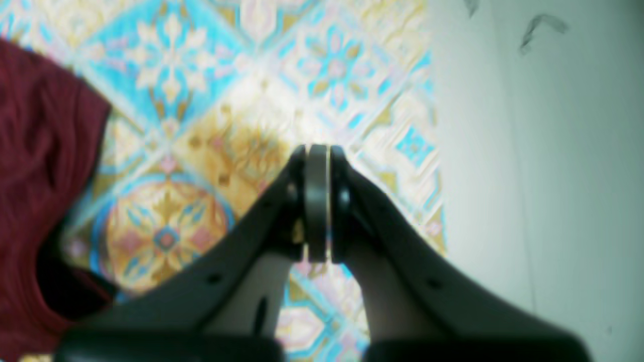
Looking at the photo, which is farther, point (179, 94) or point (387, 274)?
point (179, 94)

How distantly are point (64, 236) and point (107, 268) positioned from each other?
0.03 m

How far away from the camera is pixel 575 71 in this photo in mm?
280

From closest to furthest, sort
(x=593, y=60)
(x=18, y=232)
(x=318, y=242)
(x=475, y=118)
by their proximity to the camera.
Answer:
(x=318, y=242)
(x=18, y=232)
(x=475, y=118)
(x=593, y=60)

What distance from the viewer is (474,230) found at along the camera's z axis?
0.756 ft

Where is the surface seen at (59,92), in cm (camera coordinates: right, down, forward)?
(-17.0, -5.8, 17.6)

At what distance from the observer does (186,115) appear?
193 mm

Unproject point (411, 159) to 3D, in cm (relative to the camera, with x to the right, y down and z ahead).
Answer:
(7.4, -1.9, 22.6)

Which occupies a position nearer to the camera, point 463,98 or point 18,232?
point 18,232

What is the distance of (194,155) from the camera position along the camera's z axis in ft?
0.62

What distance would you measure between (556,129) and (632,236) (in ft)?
0.44

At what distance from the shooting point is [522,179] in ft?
0.81

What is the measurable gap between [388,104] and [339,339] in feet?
0.60

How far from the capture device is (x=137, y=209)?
0.587ft

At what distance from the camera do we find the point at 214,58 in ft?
0.66

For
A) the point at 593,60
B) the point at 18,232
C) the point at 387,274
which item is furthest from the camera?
the point at 593,60

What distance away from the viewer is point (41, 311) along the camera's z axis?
154 millimetres

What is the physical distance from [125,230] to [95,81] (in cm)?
10.2

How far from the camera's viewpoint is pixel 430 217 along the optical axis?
223mm

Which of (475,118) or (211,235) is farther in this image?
(475,118)

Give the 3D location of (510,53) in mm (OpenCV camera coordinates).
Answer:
(182, -124, 264)

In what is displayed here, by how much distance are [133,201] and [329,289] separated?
14.5cm

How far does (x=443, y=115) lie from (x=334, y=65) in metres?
0.10
